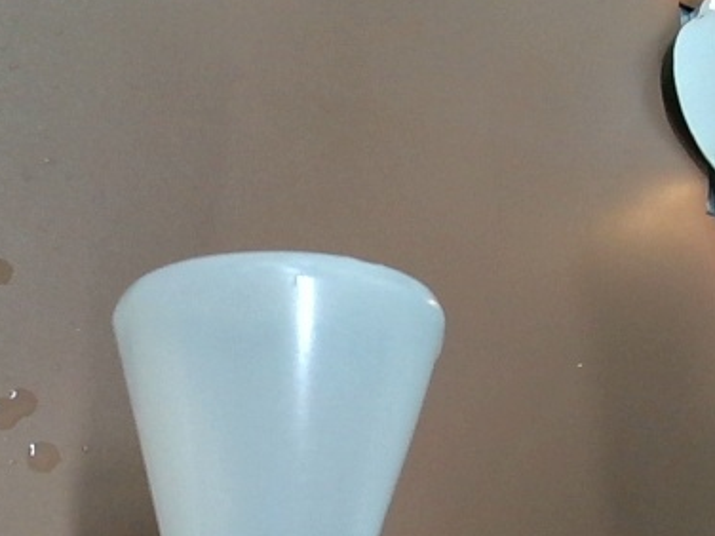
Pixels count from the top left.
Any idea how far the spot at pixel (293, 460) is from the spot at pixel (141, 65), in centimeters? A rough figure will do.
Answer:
Best guess: 25 cm.
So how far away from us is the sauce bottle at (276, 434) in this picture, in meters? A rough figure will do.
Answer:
0.14 m from the camera.
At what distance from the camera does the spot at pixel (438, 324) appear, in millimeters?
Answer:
Roughly 166 mm from the viewpoint.
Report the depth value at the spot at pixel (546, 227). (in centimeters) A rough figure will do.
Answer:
About 47 cm.
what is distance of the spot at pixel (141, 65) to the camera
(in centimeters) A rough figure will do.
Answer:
I'd estimate 34 cm.
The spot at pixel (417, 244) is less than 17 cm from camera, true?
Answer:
no
